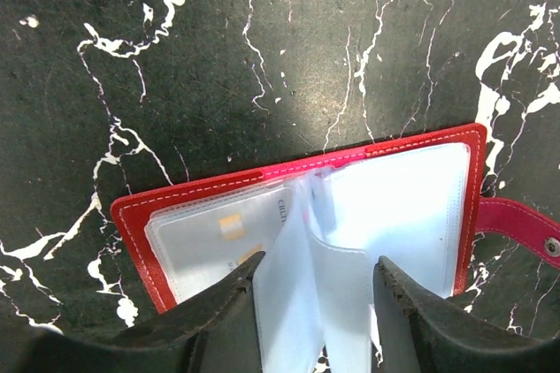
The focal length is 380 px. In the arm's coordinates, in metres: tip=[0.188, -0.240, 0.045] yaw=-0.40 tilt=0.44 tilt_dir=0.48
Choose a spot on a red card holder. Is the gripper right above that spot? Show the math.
Red card holder: pixel (494, 216)
Spot straight below the gripper: (310, 240)
Gap right in the picture ≈ 0.100 m
Gap up in the picture ≈ -0.010 m, ignoring height (the point only appears above the landing spot because of the viewpoint)
Picture right, in the arm's axes = (cos(yaw), sin(yaw)) = (cos(-0.40), sin(-0.40)) = (0.921, -0.389)
Picture up, in the arm's axes = (-sin(yaw), cos(yaw)) = (0.389, 0.921)
Move = gap right × picture right + gap up × picture up = 0.100 × (0.921, -0.389) + (-0.010) × (0.389, 0.921) = (0.088, -0.048) m
New position = tip + move = (0.188, -0.240) + (0.088, -0.048) = (0.276, -0.288) m
Length of the move = √(0.088² + (-0.048)²) = 0.100 m
Lined up (within 0.02 m)? 0.100 ≥ 0.02, so no
